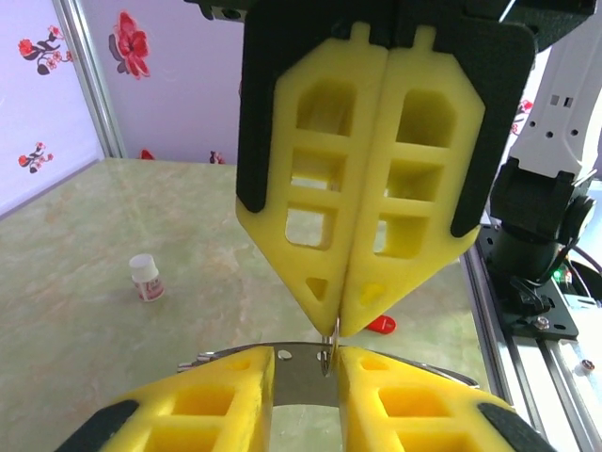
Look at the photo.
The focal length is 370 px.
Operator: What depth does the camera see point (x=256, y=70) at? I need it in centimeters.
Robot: Approximately 6.6 centimeters.
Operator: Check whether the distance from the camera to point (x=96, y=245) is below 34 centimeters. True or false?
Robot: false
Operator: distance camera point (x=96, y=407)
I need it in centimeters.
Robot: 32.0 centimeters.
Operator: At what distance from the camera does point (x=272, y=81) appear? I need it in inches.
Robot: It's roughly 2.6 inches from the lens.
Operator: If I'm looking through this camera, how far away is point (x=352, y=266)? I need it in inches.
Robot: It's roughly 3.1 inches from the lens.
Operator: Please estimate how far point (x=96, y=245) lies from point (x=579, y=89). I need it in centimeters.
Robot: Somewhere around 58.9 centimeters.
